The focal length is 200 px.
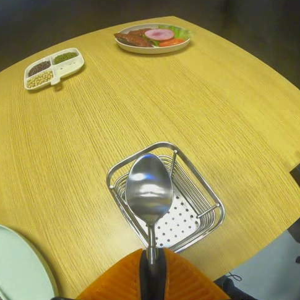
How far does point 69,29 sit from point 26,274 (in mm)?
715

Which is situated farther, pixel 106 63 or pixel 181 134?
pixel 106 63

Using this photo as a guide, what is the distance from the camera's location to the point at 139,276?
9.1 centimetres

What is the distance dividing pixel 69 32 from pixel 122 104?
1.445 ft

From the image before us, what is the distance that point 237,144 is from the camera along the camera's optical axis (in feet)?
0.968

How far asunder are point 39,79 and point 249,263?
4.045 feet

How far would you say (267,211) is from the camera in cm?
23.7

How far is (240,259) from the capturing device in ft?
0.666

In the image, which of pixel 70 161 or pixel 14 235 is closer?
pixel 14 235

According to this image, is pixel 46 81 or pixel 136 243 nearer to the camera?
pixel 136 243

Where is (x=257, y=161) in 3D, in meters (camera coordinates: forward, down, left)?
(0.278, 0.017, -0.162)

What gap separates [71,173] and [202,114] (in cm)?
23.3

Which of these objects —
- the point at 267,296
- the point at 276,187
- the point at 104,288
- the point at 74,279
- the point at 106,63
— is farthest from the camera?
the point at 267,296

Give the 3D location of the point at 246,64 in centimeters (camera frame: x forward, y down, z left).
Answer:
(40.0, -23.8, -22.2)

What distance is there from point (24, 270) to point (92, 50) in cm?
56.1

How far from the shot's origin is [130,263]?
110 millimetres

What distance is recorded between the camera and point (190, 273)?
0.092m

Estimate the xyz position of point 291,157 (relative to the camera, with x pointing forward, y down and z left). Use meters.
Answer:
(0.279, 0.007, -0.235)

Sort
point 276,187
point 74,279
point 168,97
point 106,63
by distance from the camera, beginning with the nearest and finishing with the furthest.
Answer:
point 74,279 → point 276,187 → point 168,97 → point 106,63

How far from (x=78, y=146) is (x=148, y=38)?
1.240ft

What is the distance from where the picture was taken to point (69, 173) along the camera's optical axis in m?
0.284

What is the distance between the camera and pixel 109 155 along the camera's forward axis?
0.296m

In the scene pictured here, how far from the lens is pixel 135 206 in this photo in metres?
0.138
